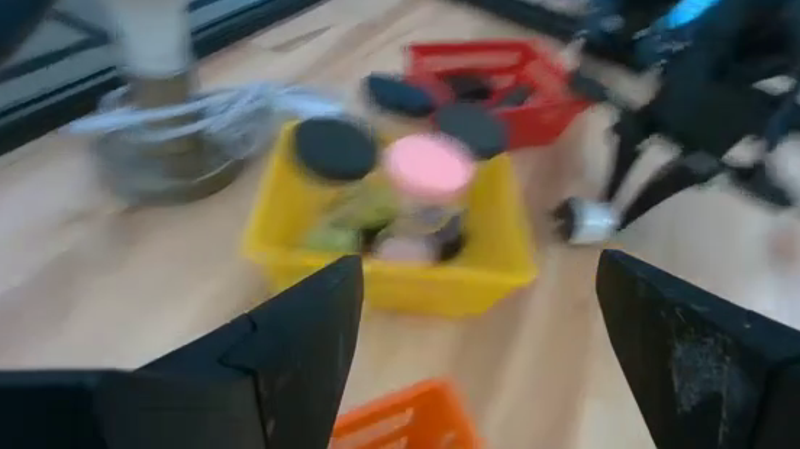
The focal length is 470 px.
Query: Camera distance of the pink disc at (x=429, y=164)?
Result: approximately 23 cm
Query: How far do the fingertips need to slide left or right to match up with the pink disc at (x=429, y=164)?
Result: left by 2 cm
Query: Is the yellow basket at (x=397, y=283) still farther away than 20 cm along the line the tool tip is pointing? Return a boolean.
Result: false
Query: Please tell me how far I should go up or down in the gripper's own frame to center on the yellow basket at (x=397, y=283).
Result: down by 8 cm
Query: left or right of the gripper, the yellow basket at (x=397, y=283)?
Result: left
